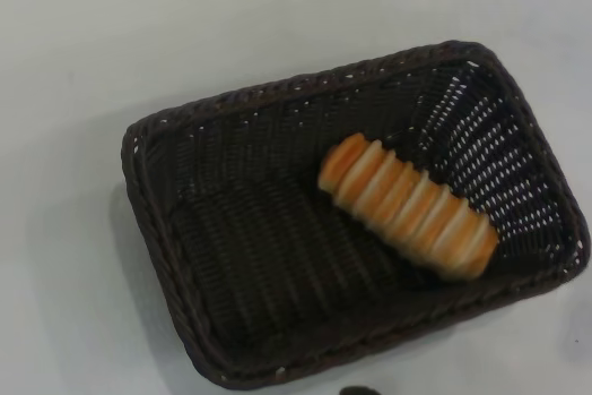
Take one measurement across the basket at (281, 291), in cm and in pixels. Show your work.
Actual size ~ 19.9 cm
Edges: (310, 75), (403, 341)
Size in the image = sqrt((403 - 310)**2 + (341 - 75)**2) = 282 px
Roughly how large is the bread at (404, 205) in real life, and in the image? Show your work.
Actual size ~ 14.6 cm
Edges: (330, 152), (487, 264)
Size in the image = sqrt((487 - 330)**2 + (264 - 152)**2) = 193 px
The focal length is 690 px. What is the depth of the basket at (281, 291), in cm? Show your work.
Depth = focal length * actual size / size in the image = 690 * 19.9 / 282 = 48.7 cm
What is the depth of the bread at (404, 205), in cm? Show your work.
Depth = focal length * actual size / size in the image = 690 * 14.6 / 193 = 52.2 cm
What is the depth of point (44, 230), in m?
0.535
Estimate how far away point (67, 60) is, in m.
0.589
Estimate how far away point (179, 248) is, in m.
0.524
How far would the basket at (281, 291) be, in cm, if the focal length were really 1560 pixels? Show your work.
Depth = focal length * actual size / size in the image = 1560 * 19.9 / 282 = 110.1 cm
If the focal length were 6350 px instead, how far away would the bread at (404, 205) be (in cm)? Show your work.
Depth = focal length * actual size / size in the image = 6350 * 14.6 / 193 = 480.4 cm
